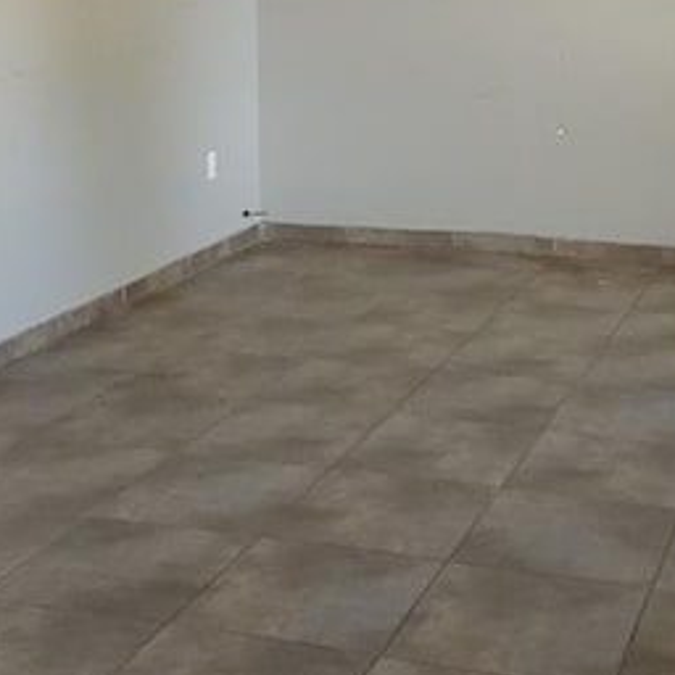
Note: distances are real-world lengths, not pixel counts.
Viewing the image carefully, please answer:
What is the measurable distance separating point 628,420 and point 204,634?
163 centimetres

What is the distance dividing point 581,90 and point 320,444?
2.45 metres

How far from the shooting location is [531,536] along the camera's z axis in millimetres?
3412

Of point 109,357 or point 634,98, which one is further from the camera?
point 634,98

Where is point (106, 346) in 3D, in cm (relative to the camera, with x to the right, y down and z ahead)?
(-78, 2, 494)

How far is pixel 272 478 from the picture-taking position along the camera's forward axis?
150 inches

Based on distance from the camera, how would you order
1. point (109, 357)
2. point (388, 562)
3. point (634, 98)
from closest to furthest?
point (388, 562)
point (109, 357)
point (634, 98)

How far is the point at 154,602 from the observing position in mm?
3147

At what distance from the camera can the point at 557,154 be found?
5.93 meters

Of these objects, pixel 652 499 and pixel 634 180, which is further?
pixel 634 180

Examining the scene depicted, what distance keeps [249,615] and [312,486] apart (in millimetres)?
699

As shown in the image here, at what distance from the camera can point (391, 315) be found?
5263 mm

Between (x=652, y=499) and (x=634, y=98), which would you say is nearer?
(x=652, y=499)

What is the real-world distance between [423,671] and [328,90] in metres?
3.76

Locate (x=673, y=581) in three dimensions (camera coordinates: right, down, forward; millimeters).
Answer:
(735, 526, 3176)

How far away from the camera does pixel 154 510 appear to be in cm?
362

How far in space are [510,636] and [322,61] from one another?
3.69 m

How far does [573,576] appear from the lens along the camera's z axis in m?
3.21

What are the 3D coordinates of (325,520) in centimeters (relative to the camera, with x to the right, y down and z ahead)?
(-3, 43, 353)

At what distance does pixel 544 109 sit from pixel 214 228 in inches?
58.1

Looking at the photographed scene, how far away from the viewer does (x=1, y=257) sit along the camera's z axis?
4.67m

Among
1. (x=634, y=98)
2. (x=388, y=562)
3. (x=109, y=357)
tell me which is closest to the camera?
(x=388, y=562)

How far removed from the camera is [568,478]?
374 centimetres
